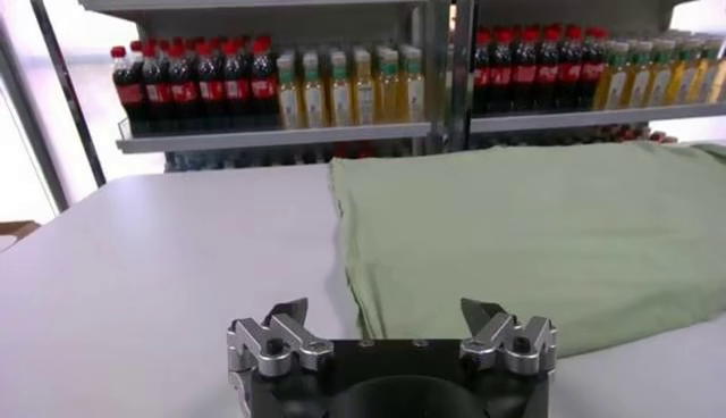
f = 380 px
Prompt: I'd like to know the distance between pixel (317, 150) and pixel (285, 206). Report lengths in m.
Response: 0.903 meters

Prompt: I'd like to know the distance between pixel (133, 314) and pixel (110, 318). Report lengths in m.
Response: 0.016 meters

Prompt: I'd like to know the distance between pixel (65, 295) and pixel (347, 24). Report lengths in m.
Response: 1.236 meters

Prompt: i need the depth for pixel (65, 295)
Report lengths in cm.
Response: About 31.4 centimeters from the camera.

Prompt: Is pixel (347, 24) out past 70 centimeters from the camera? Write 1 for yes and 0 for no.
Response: 1

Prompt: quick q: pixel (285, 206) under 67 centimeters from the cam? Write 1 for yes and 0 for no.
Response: 1

